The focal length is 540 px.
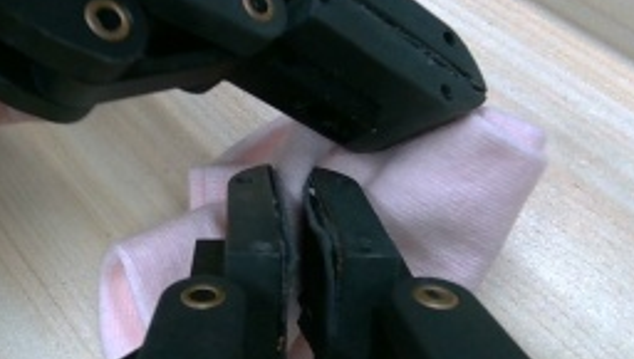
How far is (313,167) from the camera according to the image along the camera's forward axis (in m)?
0.09

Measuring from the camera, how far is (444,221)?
0.09m

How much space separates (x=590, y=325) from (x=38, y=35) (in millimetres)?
117

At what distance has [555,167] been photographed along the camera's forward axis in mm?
133

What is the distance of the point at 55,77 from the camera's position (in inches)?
2.37

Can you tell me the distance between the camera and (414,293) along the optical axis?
0.07 meters

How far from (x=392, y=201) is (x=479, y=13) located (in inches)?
3.35

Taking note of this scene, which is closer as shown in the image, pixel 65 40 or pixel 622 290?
pixel 65 40

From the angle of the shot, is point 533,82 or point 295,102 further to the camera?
point 533,82

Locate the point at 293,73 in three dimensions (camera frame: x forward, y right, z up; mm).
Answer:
(83, -4, 16)

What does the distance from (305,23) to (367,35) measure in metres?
0.01

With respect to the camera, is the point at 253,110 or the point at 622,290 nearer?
the point at 622,290

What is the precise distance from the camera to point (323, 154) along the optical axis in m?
0.09

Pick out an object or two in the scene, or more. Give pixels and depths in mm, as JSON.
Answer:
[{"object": "pink cloth", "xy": [449, 191], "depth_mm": 87}]

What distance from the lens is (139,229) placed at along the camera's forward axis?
13.2 centimetres

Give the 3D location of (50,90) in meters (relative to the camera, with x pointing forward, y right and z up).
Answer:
(0.062, -0.033, 0.011)

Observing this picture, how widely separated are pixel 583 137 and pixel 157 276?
0.339ft

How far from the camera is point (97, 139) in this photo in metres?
0.14
